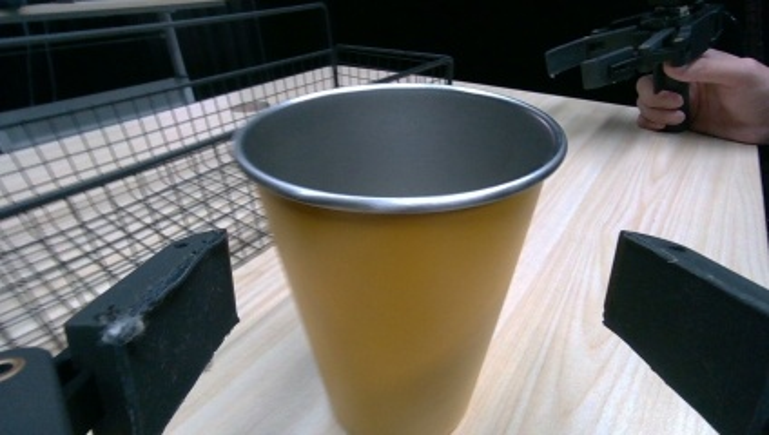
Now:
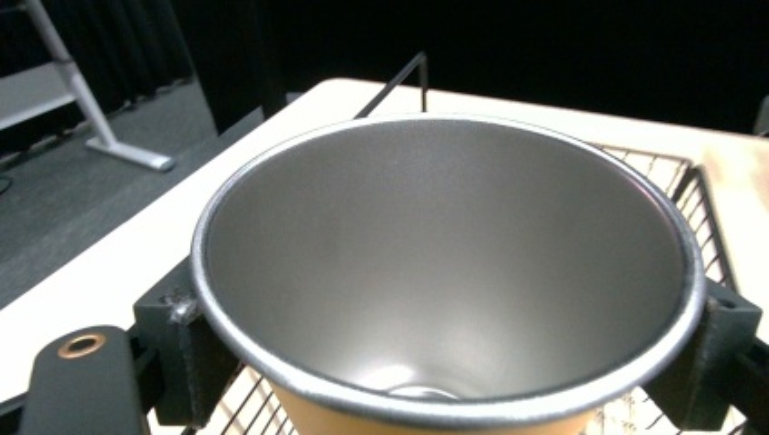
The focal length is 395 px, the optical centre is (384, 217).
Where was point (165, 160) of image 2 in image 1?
hidden
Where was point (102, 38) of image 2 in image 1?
[214, 66]
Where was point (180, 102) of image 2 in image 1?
hidden
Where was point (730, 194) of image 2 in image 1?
hidden
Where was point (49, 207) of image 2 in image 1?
hidden
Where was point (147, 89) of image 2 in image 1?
hidden
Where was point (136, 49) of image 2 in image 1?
[238, 76]
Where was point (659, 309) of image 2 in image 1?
on the gripper
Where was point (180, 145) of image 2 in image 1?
[254, 153]
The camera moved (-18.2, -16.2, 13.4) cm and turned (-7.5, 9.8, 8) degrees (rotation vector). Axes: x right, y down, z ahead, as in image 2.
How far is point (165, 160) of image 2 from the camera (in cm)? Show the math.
Same point in image 1: hidden, so can't triangulate
Depth: about 162.8 cm
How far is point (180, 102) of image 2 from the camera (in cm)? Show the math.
Same point in image 1: hidden, so can't triangulate
Depth: about 219.1 cm
